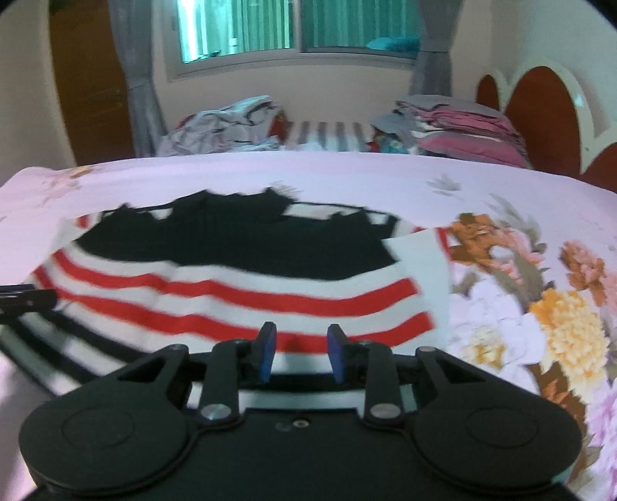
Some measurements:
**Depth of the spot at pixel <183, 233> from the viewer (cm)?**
Somewhere near 30.6 cm.

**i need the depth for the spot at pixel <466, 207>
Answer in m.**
That's 0.333 m.

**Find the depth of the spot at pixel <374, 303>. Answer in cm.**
21.3 cm, roughly.

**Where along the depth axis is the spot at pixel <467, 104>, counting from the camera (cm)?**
88.3 cm or so.

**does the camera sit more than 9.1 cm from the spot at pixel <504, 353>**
yes

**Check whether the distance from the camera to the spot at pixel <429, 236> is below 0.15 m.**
no

